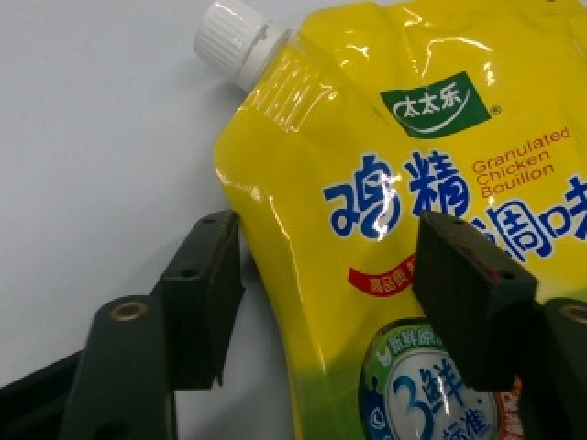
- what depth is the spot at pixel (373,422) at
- About 8.6 centimeters
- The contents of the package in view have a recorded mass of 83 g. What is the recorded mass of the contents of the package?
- The recorded mass of the contents is 83 g.
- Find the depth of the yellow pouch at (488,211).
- About 11.7 centimeters
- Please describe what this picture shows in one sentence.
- A yellow pouch of granulated chicken bouillon with a white cap lies on a pale surface, with two black gripper fingers in front of it.
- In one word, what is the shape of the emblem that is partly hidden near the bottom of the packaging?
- Round
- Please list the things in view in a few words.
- Yellow pouch, white cap, black gripper fingers, pale surface
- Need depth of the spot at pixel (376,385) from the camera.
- About 9.0 centimeters
